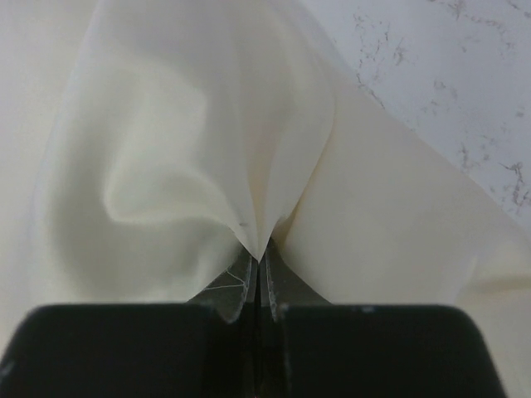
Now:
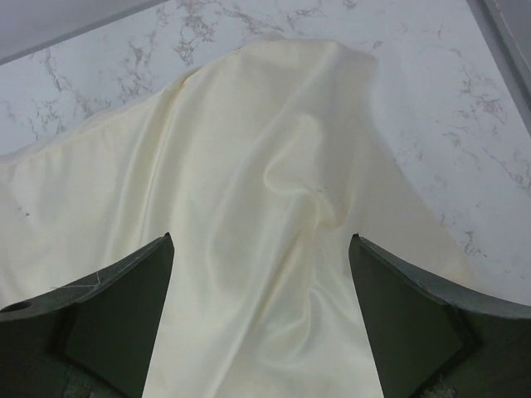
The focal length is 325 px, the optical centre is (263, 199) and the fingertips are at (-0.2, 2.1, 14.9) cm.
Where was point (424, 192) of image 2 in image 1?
[420, 118]
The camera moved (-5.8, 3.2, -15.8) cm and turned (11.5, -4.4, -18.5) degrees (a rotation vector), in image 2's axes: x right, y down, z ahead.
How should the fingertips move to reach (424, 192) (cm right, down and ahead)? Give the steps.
Match in image 1: (420, 118)
Lens distortion: small
Without the rotation = (420, 118) rotated by (-11.5, 4.4, 18.5) degrees = (457, 241)
Shift in y = 241 − 192 = 49 px
Pixels from centre = 241 − 199 = 42 px
Depth = (focal length × move down − pixels from centre × move ahead) ÷ shift = (325 × 3.2 − 42 × (-15.8)) ÷ 49 = (1040 − (-663.6)) ÷ 49 = 1703.6 ÷ 49 = 34.8 cm
Right of the camera = (x − centre x) × depth ÷ focal length = (424 − 263) × 34.8 ÷ 325 = 17.2 cm
Down from the camera = (y − centre y) × depth ÷ focal length = (192 − 199) × 34.8 ÷ 325 = -0.7 cm
From the fingertips = (right, down, depth) − fingertips = (17.2, -0.7, 34.8) − (-0.2, 2.1, 14.9) = (17.4, -2.8, 19.9) cm
Between the fingers? no
